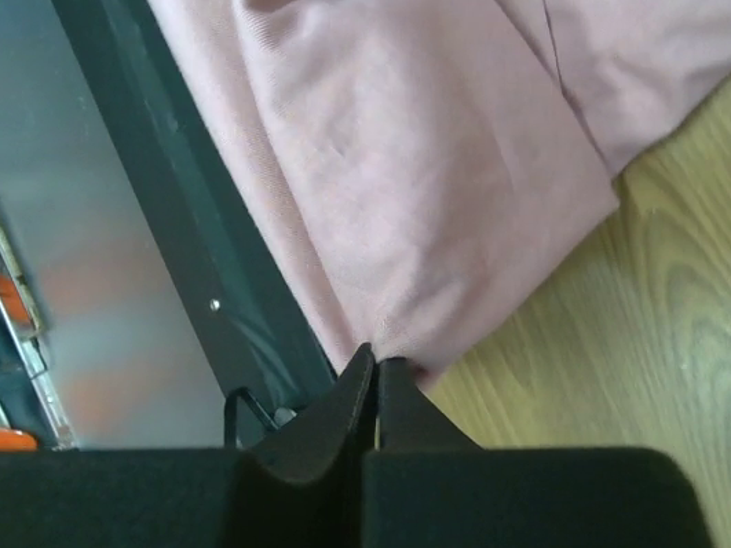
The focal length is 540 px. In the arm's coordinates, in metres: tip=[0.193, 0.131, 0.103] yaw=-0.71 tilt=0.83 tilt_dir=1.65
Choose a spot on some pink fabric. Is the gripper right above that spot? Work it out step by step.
Pink fabric: pixel (416, 167)
Spot straight below the gripper: (524, 273)
Error right in the picture ≈ -0.003 m
Error up in the picture ≈ 0.048 m
Picture right, in the arm's axes = (cos(yaw), sin(yaw)) = (cos(-0.71), sin(-0.71)) = (0.758, -0.652)
Picture up, in the arm's axes = (-sin(yaw), cos(yaw)) = (0.652, 0.758)
Move = error right · picture right + error up · picture up = -0.003 · (0.758, -0.652) + 0.048 · (0.652, 0.758) = (0.029, 0.038) m
Target = tip + move = (0.193, 0.131) + (0.029, 0.038) = (0.222, 0.169) m
Length of the move = √(0.029² + 0.038²) = 0.048 m
Lined up (within 0.02 m)? 0.048 ≥ 0.02, so no
